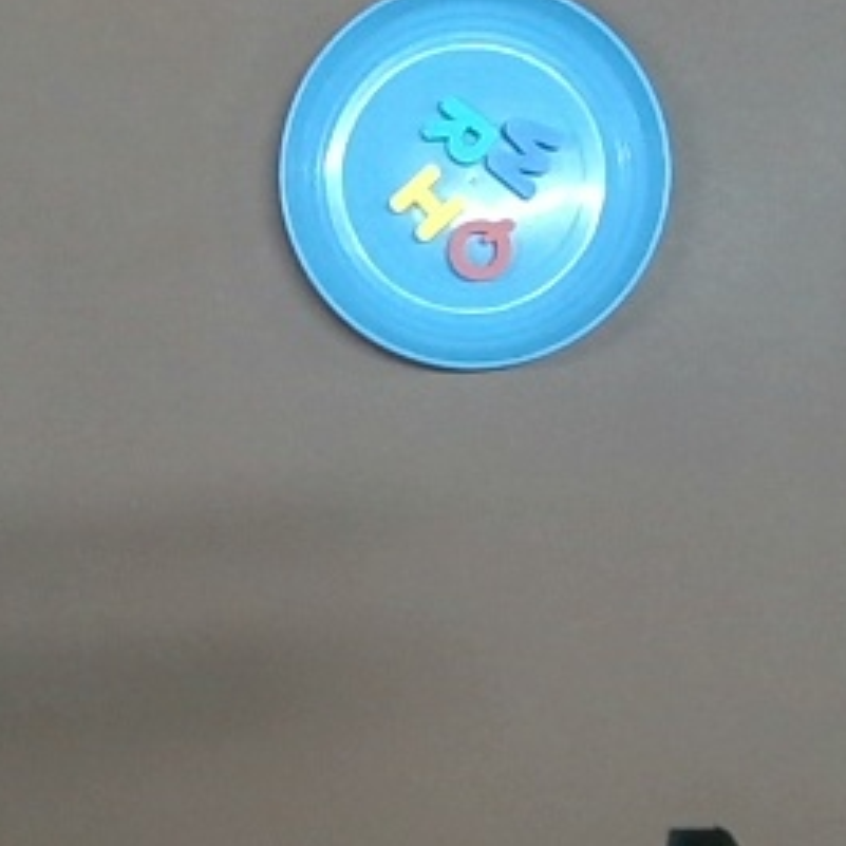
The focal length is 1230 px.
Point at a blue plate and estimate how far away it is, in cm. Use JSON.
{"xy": [480, 156], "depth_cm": 63.4}
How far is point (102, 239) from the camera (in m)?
0.647
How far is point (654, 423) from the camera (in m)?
0.646
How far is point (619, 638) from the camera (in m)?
0.653
